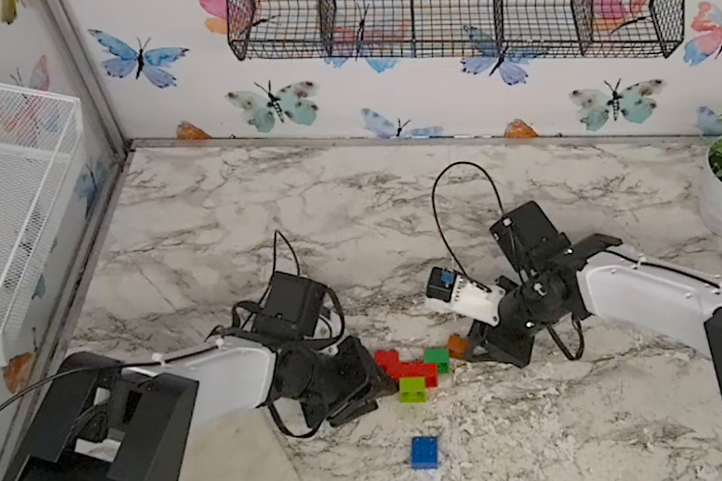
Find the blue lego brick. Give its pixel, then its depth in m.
(426, 450), 0.890 m
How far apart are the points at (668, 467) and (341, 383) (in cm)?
40.2
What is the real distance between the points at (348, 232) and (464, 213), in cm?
17.7
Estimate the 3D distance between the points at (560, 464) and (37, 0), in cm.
91.6
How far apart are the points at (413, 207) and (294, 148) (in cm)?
23.4
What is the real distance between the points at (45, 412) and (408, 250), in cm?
64.0
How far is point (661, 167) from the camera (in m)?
1.213
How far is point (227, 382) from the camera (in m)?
0.618
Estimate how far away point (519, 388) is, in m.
0.959
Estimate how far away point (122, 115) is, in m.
1.227
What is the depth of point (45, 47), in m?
1.075
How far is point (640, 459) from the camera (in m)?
0.906
